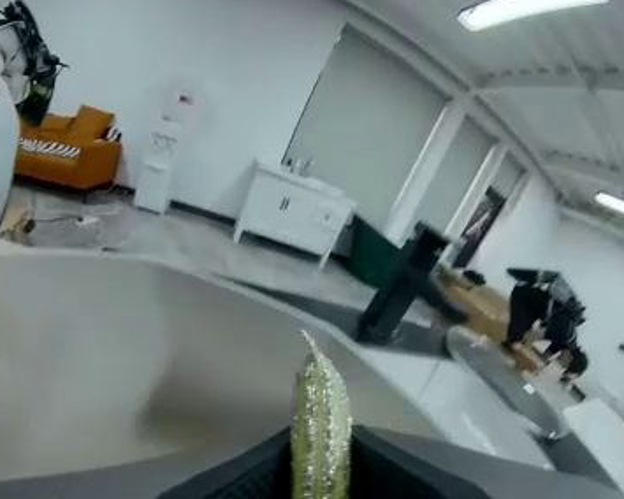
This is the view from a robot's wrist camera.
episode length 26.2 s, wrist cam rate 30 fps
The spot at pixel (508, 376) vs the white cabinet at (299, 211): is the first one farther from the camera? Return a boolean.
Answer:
false
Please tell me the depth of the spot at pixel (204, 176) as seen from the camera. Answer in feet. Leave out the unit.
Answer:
9.1
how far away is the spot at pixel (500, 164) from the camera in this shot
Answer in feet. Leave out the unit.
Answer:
11.4
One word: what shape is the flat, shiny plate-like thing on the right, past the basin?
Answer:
Round
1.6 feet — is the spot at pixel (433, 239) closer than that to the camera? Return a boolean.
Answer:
true
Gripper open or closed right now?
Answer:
Closed on a glittery object
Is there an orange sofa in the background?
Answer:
Yes, there's an orange sofa over on the left side of the room.
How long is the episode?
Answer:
The episode is 26.2 s long.
